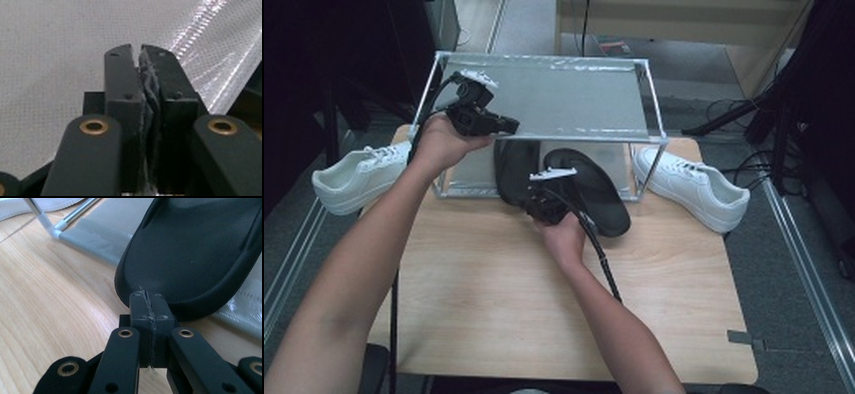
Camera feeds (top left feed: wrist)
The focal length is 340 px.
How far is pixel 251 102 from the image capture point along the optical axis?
0.293 metres

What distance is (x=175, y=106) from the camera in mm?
80

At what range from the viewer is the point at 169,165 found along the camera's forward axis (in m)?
0.086

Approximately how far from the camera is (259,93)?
284mm

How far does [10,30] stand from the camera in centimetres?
14.7

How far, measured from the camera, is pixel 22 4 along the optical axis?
0.154 m

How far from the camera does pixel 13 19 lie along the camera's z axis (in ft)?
0.491

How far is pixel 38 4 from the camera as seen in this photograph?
0.508 feet
